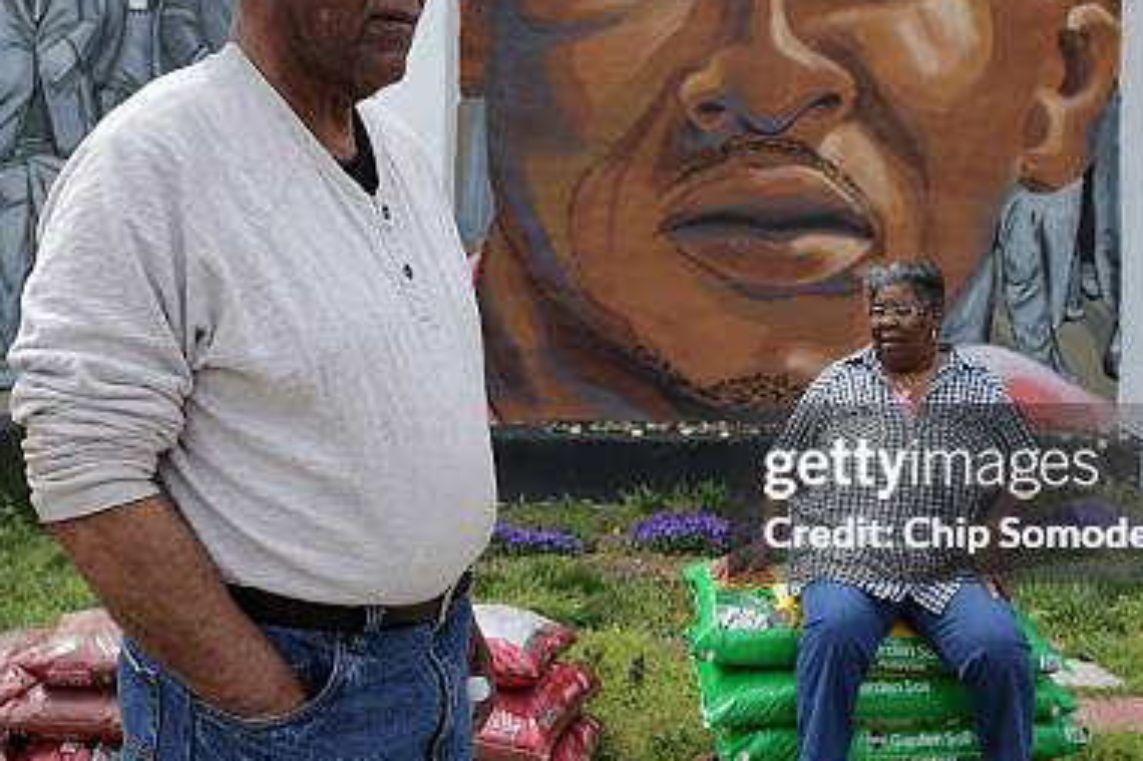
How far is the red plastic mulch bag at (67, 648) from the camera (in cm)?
388.9
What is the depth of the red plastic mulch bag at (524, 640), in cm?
409.6
